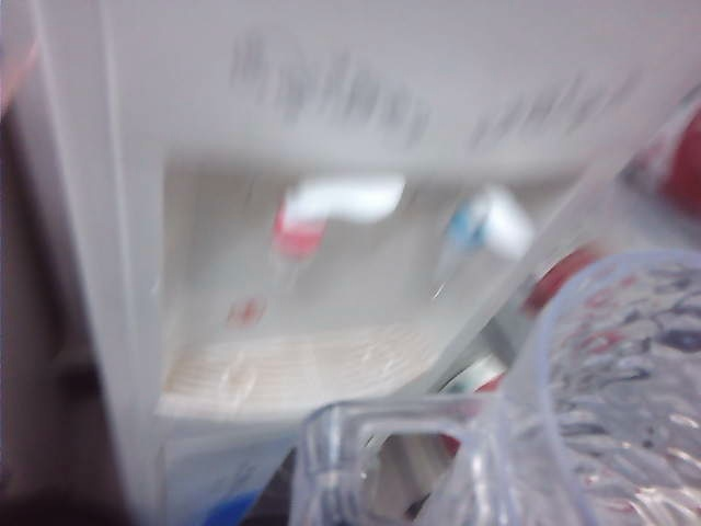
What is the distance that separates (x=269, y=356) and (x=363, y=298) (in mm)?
90

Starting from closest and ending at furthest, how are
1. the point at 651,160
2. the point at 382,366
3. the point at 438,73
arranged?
the point at 438,73 → the point at 382,366 → the point at 651,160

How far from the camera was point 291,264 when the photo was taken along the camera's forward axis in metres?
0.334

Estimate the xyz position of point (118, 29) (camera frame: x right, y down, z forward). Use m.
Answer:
(-0.075, -0.073, 0.155)

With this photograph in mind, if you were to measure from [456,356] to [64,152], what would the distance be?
37.4 centimetres

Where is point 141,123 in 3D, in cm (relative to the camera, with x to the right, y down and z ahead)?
(-8.0, -5.2, 18.3)

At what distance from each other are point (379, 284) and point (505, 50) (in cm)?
21.4

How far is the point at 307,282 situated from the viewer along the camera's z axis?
1.166ft

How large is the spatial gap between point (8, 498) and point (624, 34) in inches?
23.80

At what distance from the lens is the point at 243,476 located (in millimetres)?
548

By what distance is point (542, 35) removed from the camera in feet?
0.664

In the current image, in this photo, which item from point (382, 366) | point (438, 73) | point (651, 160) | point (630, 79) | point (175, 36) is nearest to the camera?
point (175, 36)

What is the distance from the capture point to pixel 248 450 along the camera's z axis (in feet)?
1.606

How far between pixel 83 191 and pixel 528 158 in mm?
208

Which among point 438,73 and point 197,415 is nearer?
point 438,73

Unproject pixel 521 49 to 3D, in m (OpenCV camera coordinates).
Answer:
(0.066, -0.088, 0.205)

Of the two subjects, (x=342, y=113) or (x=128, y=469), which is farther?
(x=128, y=469)

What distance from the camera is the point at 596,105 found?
24.4cm

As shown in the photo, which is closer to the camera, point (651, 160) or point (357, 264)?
point (357, 264)

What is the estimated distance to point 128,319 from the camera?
27.4 cm

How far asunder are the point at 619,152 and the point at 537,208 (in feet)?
0.181

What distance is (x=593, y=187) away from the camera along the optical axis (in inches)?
12.03

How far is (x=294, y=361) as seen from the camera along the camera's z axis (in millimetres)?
409
